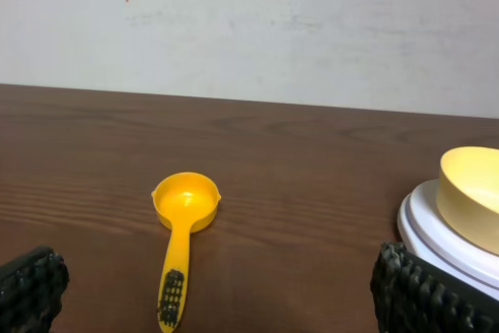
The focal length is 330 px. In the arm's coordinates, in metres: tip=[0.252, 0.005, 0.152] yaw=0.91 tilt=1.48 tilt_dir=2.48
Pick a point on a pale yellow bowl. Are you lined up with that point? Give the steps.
Pale yellow bowl: at (491, 180)
Where the gripper would land if lowered straight down: below the picture
Offset right in the picture ≈ 0.272 m
Offset up in the picture ≈ 0.198 m
Picture right, in the arm's axes = (cos(yaw), sin(yaw)) = (cos(0.91), sin(0.91)) = (0.614, 0.790)
Picture up, in the arm's axes = (-sin(yaw), cos(yaw)) = (-0.790, 0.614)
Move = offset right · picture right + offset up · picture up = 0.272 · (0.614, 0.790) + 0.198 · (-0.790, 0.614) = (0.011, 0.336) m
Target = tip + move = (0.252, 0.005) + (0.011, 0.336) = (0.263, 0.341) m
Distance to move = √(0.011² + 0.336²) = 0.336 m
Lined up (within 0.02 m)? 0.336 ≥ 0.02, so no
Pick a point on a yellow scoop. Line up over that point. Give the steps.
Yellow scoop: at (185, 194)
Where the gripper would land if lowered straight down: below the picture
Offset right in the picture ≈ -0.032 m
Offset up in the picture ≈ 0.213 m
Picture right, in the arm's axes = (cos(yaw), sin(yaw)) = (cos(0.91), sin(0.91)) = (0.614, 0.790)
Picture up, in the arm's axes = (-sin(yaw), cos(yaw)) = (-0.790, 0.614)
Move = offset right · picture right + offset up · picture up = -0.032 · (0.614, 0.790) + 0.213 · (-0.790, 0.614) = (-0.188, 0.106) m
Target = tip + move = (0.252, 0.005) + (-0.188, 0.106) = (0.064, 0.111) m
Distance to move = √((-0.188)² + 0.106²) = 0.216 m
Lined up before moving (within 0.02 m)? 0.216 ≥ 0.02, so no
